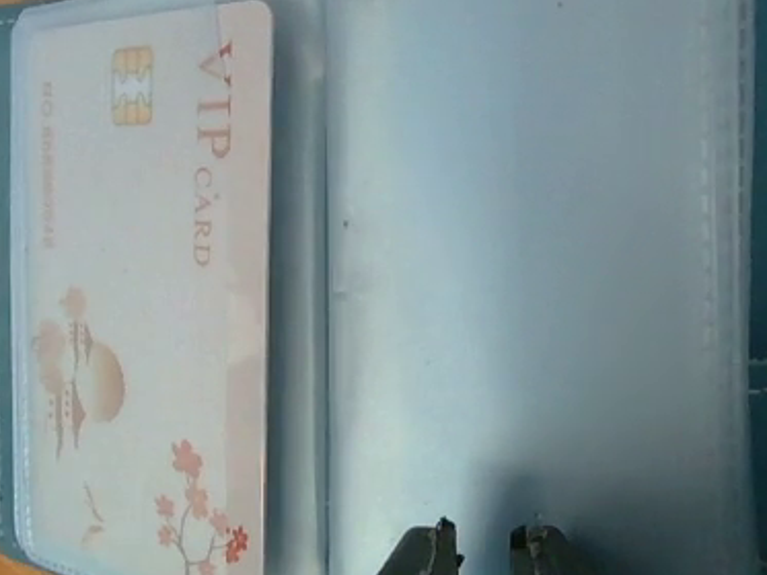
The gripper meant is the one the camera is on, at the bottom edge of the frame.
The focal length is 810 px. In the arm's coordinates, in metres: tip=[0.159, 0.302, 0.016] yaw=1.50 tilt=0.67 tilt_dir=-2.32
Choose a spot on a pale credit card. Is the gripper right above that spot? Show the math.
Pale credit card: pixel (144, 111)
Spot straight below the gripper: (484, 572)
Error right in the image ~ -0.055 m
Error up in the image ~ 0.058 m
Image right, in the arm's axes = (cos(yaw), sin(yaw)) = (cos(1.50), sin(1.50)) = (0.071, 0.997)
Image up, in the arm's axes = (-sin(yaw), cos(yaw)) = (-0.997, 0.071)
Move = error right * image right + error up * image up = -0.055 * (0.071, 0.997) + 0.058 * (-0.997, 0.071) = (-0.062, -0.051) m
Target = tip + move = (0.159, 0.302) + (-0.062, -0.051) = (0.097, 0.251) m
Distance to move = sqrt((-0.062)**2 + (-0.051)**2) = 0.080 m
Lined up (within 0.02 m)? 0.080 >= 0.02, so no
